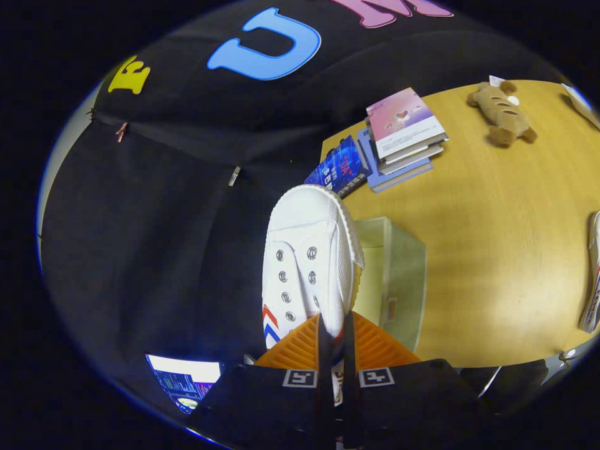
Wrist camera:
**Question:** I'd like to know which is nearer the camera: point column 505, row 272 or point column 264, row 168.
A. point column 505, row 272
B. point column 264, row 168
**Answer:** A. point column 505, row 272

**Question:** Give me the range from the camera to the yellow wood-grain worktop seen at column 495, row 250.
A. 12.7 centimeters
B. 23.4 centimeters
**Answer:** B. 23.4 centimeters

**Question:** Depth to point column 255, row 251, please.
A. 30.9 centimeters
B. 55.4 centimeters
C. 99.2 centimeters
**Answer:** C. 99.2 centimeters

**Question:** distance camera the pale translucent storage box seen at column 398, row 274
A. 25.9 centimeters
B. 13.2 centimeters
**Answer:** A. 25.9 centimeters

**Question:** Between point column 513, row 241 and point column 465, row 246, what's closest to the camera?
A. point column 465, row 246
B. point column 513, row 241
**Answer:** B. point column 513, row 241

